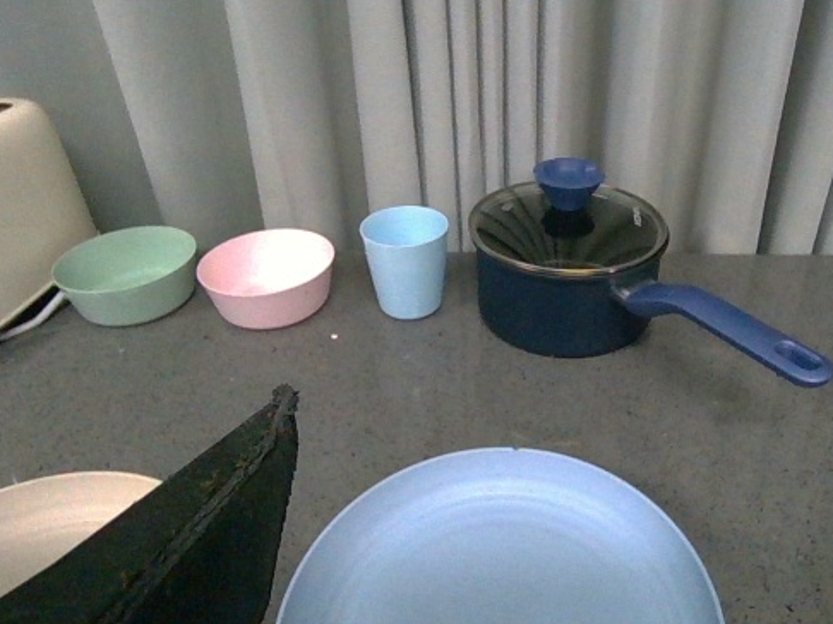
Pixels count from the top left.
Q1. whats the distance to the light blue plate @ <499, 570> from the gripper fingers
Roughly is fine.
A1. I estimate 33 centimeters.

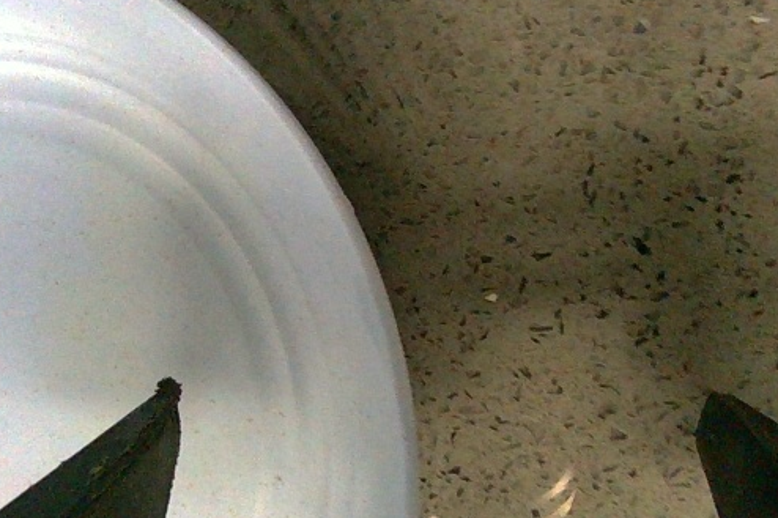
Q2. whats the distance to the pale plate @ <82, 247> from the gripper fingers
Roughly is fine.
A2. I estimate 8 centimeters.

